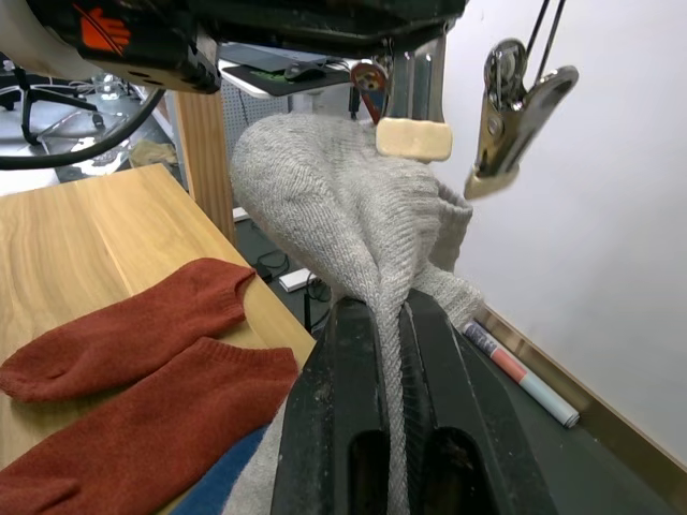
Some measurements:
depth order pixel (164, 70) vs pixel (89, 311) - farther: Pixel (89, 311).
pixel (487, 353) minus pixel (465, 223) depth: 105.1 centimetres.
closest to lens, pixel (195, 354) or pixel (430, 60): Pixel (430, 60).
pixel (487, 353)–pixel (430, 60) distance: 117.8 centimetres.
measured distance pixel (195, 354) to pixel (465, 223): 25.0 centimetres.
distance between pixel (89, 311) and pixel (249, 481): 33.4 centimetres.
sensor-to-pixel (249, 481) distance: 8.8 centimetres.
